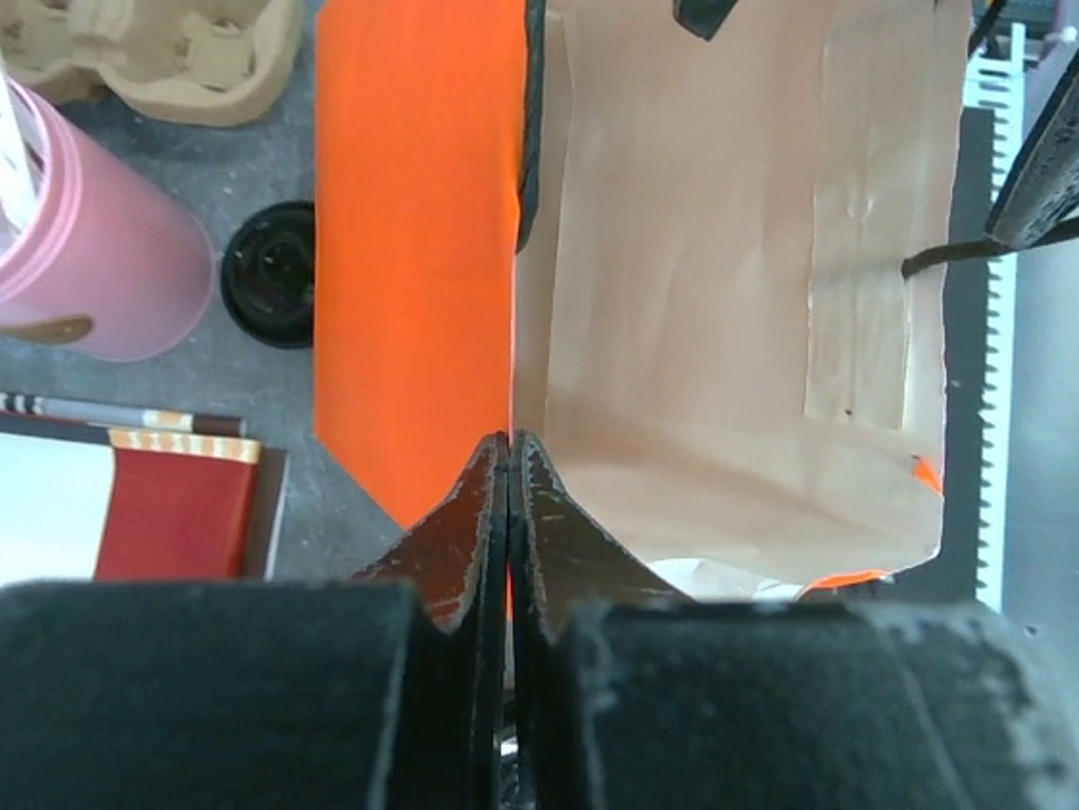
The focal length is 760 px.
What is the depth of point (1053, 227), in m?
0.13
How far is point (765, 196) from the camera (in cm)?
24.4
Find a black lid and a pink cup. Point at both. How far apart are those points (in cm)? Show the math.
Black lid: at (269, 254), depth ≈ 43.5 cm
Pink cup: at (108, 277), depth ≈ 35.7 cm
Gap across the image ≈ 5.6 cm
Depth gap = 43.5 - 35.7 = 7.8 cm
Distance = √(gap across the image² + depth gap²) = √(5.6² + 7.8²) = 9.6 cm
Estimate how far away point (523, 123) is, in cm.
13.7
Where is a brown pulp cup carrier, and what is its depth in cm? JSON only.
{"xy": [185, 23], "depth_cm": 45.7}
